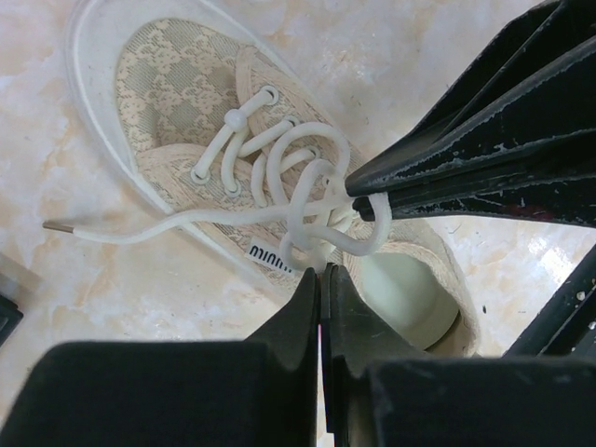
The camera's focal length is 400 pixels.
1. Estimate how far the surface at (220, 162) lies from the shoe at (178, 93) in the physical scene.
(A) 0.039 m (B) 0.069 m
A
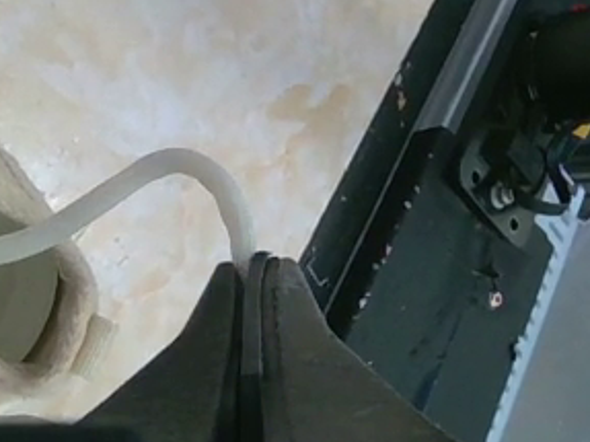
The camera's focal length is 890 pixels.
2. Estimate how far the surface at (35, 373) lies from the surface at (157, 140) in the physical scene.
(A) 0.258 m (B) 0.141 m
B
